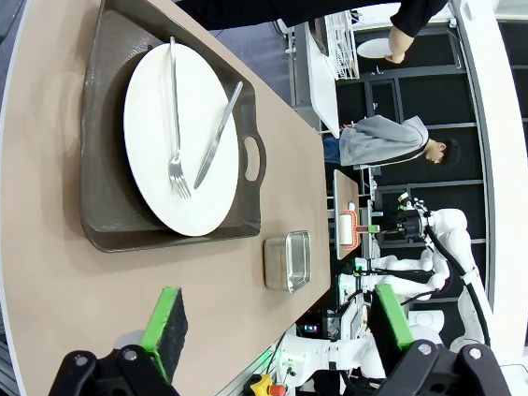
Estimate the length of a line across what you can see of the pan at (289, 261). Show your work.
Physical size ≈ 11.3 cm
Opposite edges: (286, 234), (288, 292)
Apparent size = sqrt((288 - 286)^2 + (292 - 234)^2) = 58 px
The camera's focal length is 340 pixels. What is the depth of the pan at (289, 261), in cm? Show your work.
Distance = focal length * physical size / apparent size = 340 * 11.3 / 58 = 66.2 cm
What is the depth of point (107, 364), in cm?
9.4
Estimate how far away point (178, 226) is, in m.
0.398
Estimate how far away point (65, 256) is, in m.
0.267
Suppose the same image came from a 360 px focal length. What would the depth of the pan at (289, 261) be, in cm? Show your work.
Distance = focal length * physical size / apparent size = 360 * 11.3 / 58 = 70.1 cm
